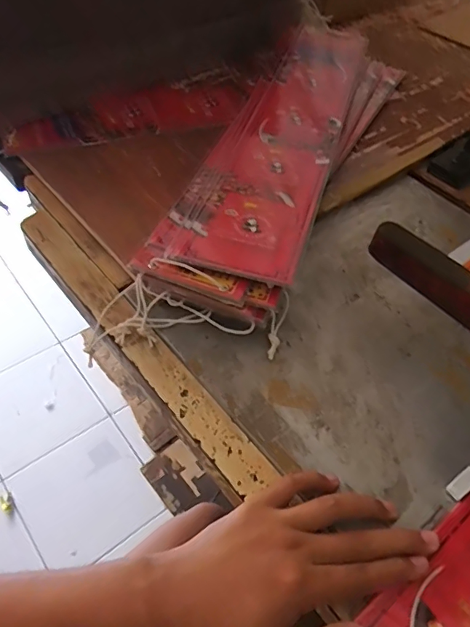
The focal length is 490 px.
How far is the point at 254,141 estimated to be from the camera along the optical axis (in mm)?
568

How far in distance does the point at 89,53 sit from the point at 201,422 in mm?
498

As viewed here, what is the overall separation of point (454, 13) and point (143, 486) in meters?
1.300

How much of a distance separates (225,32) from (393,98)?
0.913 feet

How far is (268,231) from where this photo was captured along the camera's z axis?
0.460 meters

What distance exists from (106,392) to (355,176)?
1.052 m

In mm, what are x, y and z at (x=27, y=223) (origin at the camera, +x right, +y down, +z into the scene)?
(-227, -98, 530)

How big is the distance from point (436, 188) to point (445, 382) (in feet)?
0.976

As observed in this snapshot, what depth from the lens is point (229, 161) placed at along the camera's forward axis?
53.9cm

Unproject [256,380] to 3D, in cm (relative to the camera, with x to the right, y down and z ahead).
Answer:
(1.8, 5.8, 41.8)

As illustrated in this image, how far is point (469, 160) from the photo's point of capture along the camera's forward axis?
0.624 m

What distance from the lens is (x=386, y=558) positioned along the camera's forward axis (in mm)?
324

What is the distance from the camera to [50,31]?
0.563 meters

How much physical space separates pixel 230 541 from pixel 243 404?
111mm

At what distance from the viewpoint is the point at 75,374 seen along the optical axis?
1.461 m

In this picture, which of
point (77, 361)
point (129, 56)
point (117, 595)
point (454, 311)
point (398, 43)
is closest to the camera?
point (117, 595)

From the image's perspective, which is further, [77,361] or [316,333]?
[77,361]

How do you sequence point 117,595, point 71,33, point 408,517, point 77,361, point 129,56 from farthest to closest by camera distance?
point 77,361, point 129,56, point 71,33, point 408,517, point 117,595

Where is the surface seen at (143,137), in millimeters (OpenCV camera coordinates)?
(-115, -220, 609)

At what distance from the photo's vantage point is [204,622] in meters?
0.295

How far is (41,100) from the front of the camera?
0.606 m

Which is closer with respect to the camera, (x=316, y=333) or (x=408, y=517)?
(x=408, y=517)

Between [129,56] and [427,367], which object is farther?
[129,56]
